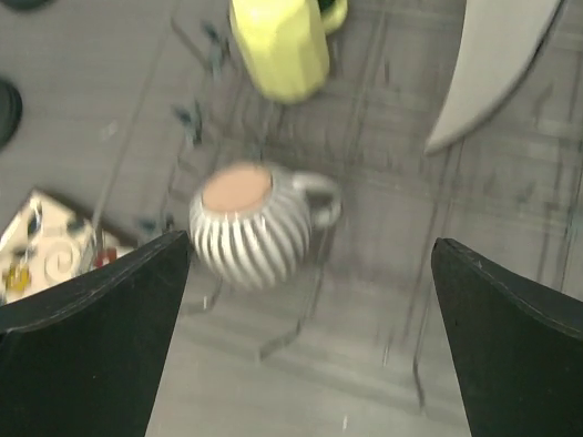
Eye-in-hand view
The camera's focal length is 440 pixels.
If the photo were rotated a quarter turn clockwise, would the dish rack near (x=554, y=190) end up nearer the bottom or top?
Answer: Bottom
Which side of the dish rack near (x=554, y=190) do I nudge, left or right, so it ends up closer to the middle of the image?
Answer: Right
